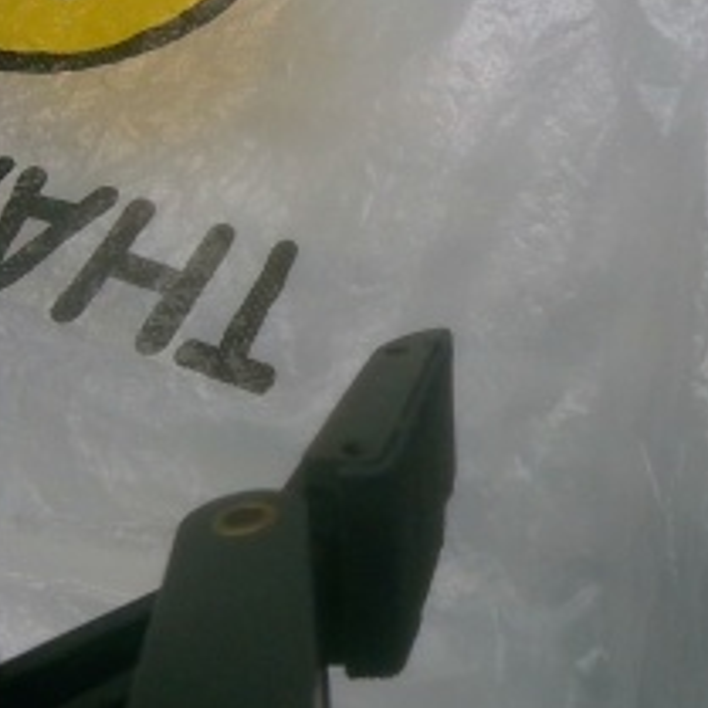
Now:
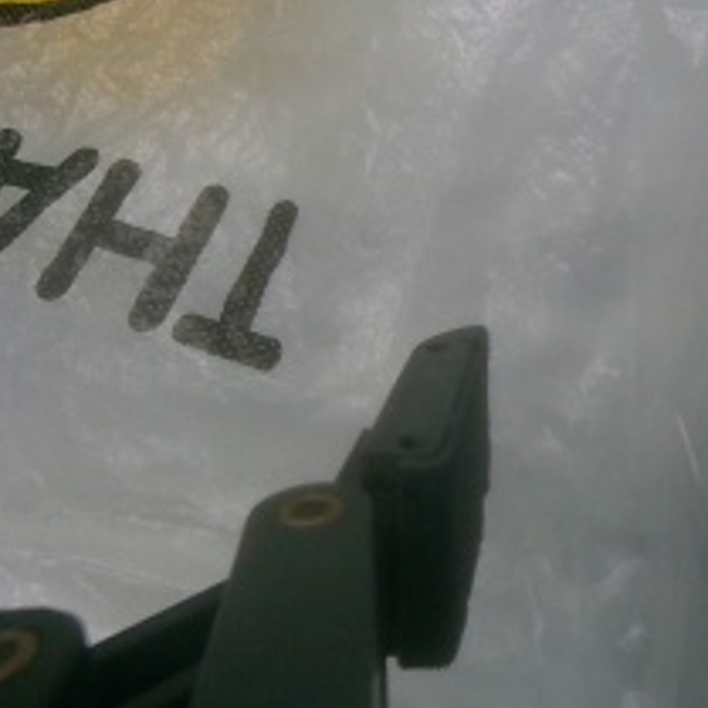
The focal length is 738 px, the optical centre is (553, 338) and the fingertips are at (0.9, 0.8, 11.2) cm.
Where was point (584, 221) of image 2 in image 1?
[559, 270]
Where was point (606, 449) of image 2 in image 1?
[573, 479]
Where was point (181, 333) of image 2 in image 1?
[182, 357]
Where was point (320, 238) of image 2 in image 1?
[316, 276]
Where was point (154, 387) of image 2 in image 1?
[153, 407]
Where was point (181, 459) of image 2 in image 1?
[171, 476]
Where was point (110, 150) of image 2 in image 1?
[128, 190]
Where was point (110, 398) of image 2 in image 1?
[110, 416]
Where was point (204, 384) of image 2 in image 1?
[201, 405]
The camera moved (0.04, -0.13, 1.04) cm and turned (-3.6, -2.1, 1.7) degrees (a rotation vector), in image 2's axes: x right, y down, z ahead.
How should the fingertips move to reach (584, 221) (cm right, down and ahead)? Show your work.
Match in image 1: (559, 270)
Lens distortion: small
Corrected for the turn = (559, 270) rotated by (3.6, 2.1, -1.7) degrees = (583, 222)
Shift in x = 583 - 584 = -1 px, too small to triangulate
Estimated depth ≈ 14.2 cm
Right of the camera = (x - centre x) * depth / focal length = (584 - 553) * 14.2 / 738 = 0.6 cm
Down from the camera = (y - centre y) * depth / focal length = (221 - 338) * 14.2 / 738 = -2.3 cm
Offset = (right, down, depth) - fingertips = (0.6, -2.3, 14.2) - (0.9, 0.8, 11.2) = (-0.3, -3.1, 3.0) cm
Between the fingers? no
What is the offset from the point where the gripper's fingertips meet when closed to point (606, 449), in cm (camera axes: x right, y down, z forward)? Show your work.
Match in image 1: (573, 479)
Lens distortion: small
Corrected for the turn = (573, 479) rotated by (3.6, 2.1, -1.7) degrees = (603, 431)
Shift in y = 431 - 449 = -18 px
Pixels from centre = 431 - 338 = 93 px
Depth = (focal length * move down - pixels from centre * move ahead) / shift = (738 * (-0.13) - 93 * 1.04) / (-18) = (-95.94 - 96.72) / (-18) = -192.66 / (-18) = 10.7 cm
Right of the camera = (x - centre x) * depth / focal length = (606 - 553) * 10.7 / 738 = 0.8 cm
Down from the camera = (y - centre y) * depth / focal length = (449 - 338) * 10.7 / 738 = 1.6 cm
Offset = (right, down, depth) - fingertips = (0.8, 1.6, 10.7) - (0.9, 0.8, 11.2) = (-0.1, 0.8, -0.5) cm
Between the fingers? yes
